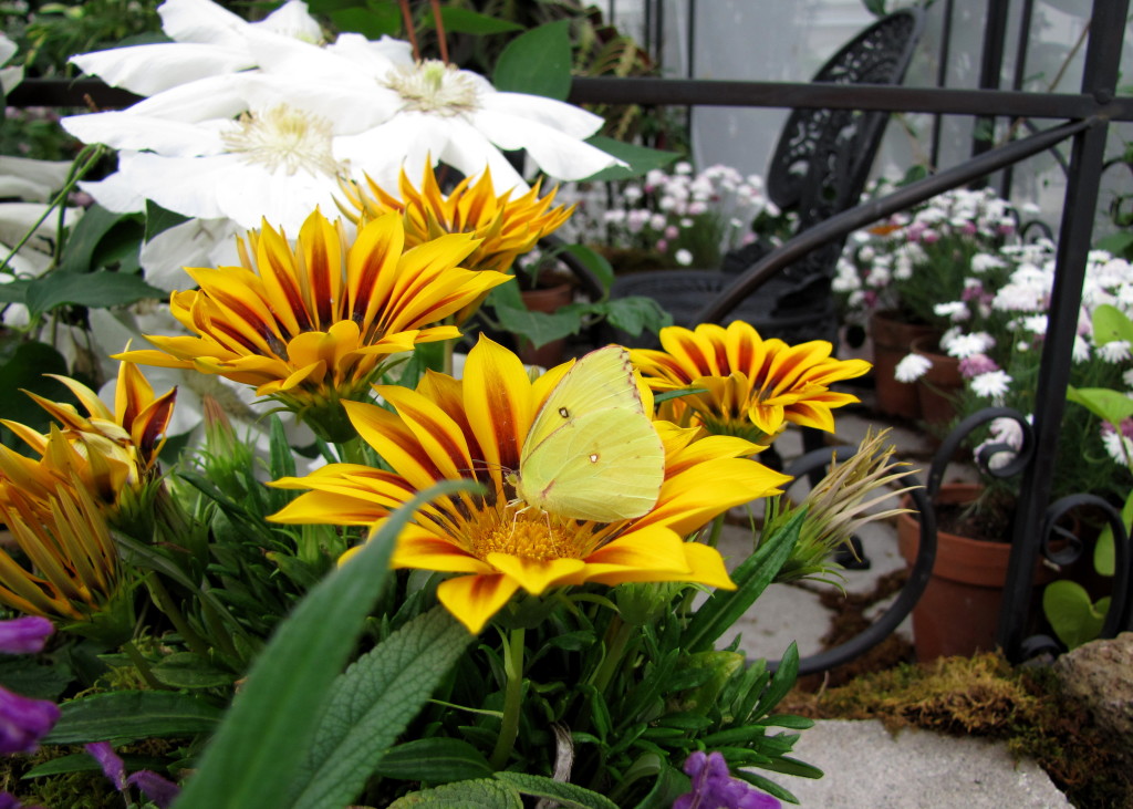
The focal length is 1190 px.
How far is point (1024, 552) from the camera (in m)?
0.71
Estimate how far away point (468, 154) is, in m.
0.51
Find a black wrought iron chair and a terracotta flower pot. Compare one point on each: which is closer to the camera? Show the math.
Black wrought iron chair: at (806, 190), depth ~ 142.4 cm
Terracotta flower pot: at (958, 584), depth ~ 96.1 cm
Comparison: 96.1 < 142.4
Closer to the camera: terracotta flower pot
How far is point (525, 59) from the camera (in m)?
0.61
